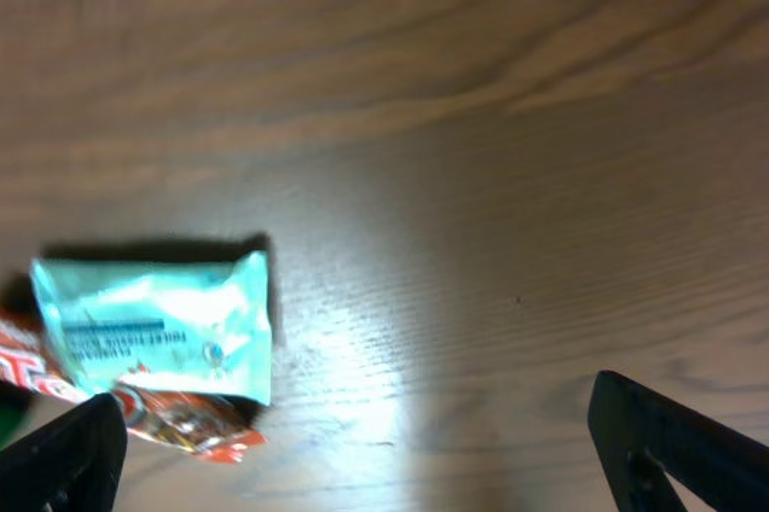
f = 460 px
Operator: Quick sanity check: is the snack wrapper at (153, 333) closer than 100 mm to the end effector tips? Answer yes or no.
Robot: no
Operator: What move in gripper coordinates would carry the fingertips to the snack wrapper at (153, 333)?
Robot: 111 mm to the left, 82 mm down and 151 mm forward
